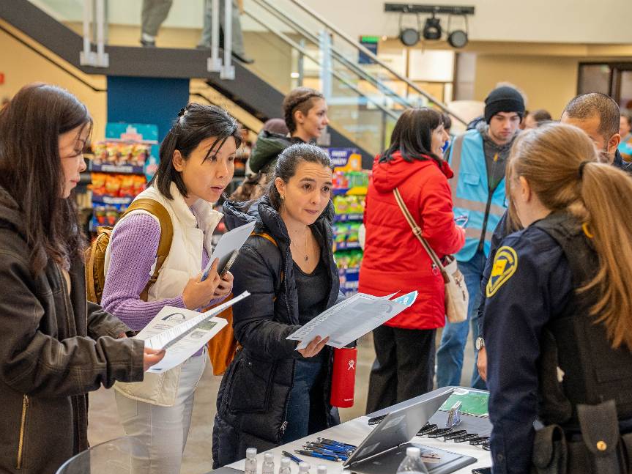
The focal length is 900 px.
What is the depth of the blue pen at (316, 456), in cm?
238.7
